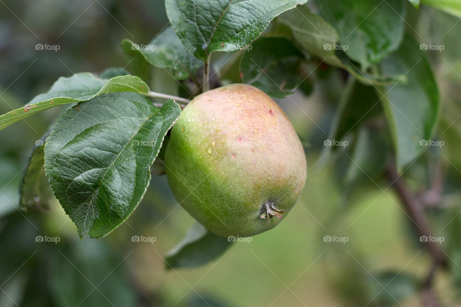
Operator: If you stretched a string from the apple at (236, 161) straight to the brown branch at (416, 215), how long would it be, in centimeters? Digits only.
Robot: 31.4
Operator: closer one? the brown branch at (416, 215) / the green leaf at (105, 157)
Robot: green leaf
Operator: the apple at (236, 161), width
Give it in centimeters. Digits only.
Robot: 7.1
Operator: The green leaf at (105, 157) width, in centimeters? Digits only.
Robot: 5.0
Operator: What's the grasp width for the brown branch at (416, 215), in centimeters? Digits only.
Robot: 1.3
